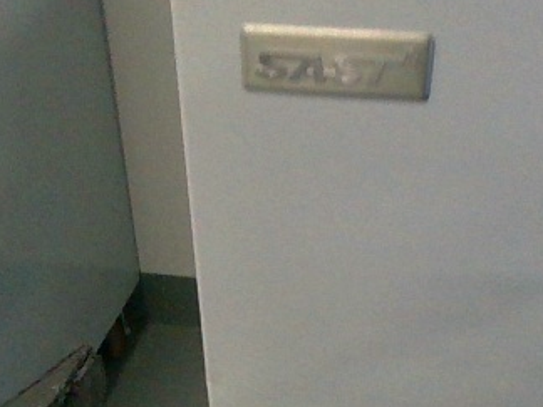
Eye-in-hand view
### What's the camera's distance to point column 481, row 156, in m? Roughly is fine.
0.26 m

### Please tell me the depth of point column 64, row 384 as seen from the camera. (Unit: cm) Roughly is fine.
9 cm

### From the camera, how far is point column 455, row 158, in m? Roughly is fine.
0.26 m

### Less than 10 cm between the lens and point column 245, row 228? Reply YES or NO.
NO

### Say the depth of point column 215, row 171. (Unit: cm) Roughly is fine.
29 cm

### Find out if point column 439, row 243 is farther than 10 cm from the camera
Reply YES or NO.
YES

